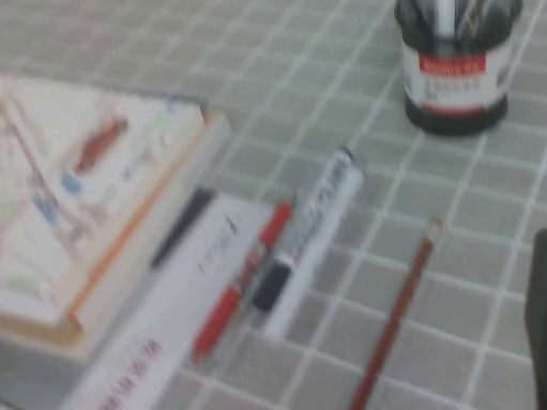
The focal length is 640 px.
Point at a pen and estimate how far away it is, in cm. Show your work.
Position in the image: (225, 310)
Endpoints: (194, 361), (291, 200)
Apparent size = sqrt((291 - 194)**2 + (361 - 200)**2) = 188 px
Physical size ~ 13.4 cm
Distance = focal length * physical size / apparent size = 640 * 13.4 / 188 = 45.6 cm
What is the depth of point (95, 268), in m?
0.413
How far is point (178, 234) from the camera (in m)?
0.480
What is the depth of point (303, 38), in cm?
65.5
